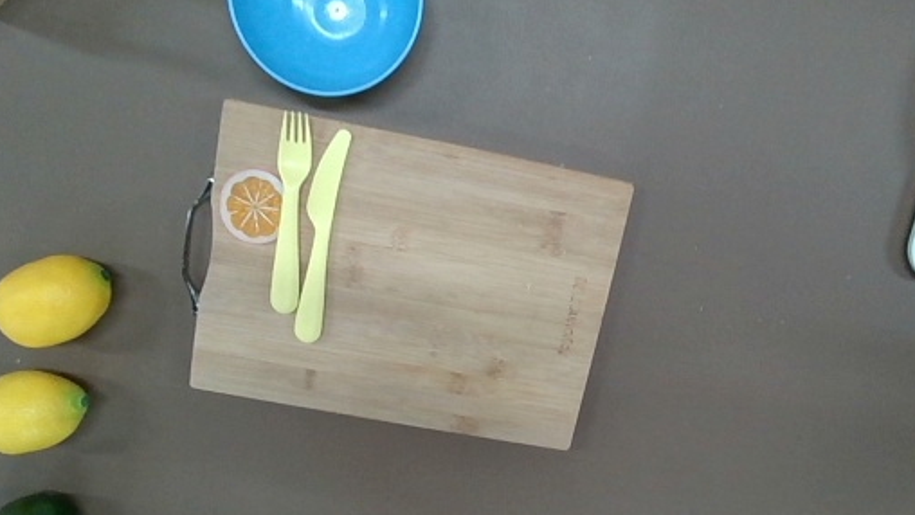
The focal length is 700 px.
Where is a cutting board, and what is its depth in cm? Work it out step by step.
Location: (472, 263)
Edge pixels: (211, 244), (602, 313)
Size in pixels = √((602 - 211)² + (313 - 244)²) = 397 px
Physical size ≈ 32.5 cm
Depth = focal length · physical size / size in pixels = 700 · 32.5 / 397 = 57.3 cm
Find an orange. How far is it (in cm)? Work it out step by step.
Location: (253, 191)
Edge pixels: (251, 170), (251, 242)
Size in pixels = 242 - 170 = 72 px
Physical size ≈ 5.7 cm
Depth = focal length · physical size / size in pixels = 700 · 5.7 / 72 = 55.4 cm
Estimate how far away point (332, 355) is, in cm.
58.8
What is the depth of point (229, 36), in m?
0.535
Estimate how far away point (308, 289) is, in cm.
56.9
